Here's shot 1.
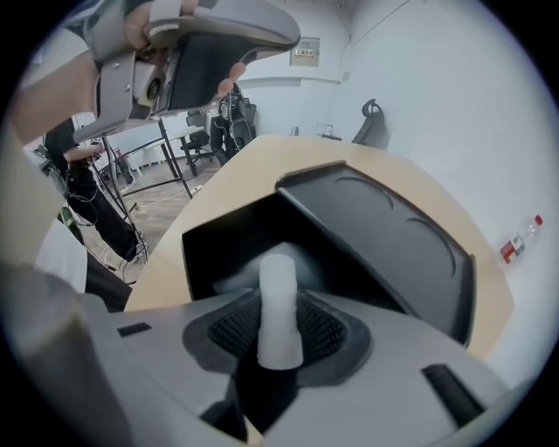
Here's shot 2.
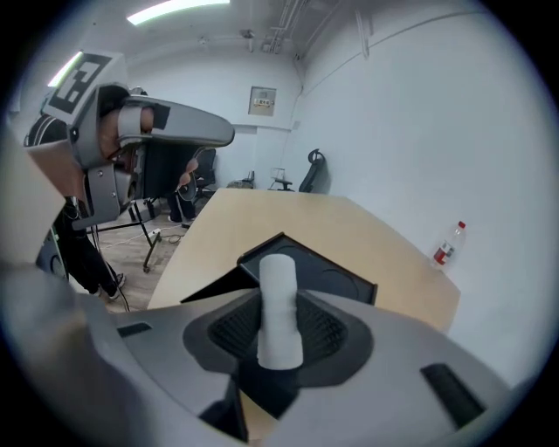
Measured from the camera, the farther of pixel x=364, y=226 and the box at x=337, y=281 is pixel x=364, y=226.
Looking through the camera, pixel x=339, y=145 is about 1129 mm away.
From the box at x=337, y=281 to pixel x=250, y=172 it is 2875 mm.
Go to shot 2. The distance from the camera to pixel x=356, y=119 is 851 mm.
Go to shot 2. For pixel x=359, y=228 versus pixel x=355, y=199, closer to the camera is pixel x=359, y=228.
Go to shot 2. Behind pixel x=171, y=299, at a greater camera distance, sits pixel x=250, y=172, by 2506 mm.
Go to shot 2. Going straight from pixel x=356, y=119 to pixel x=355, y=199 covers 706 mm.
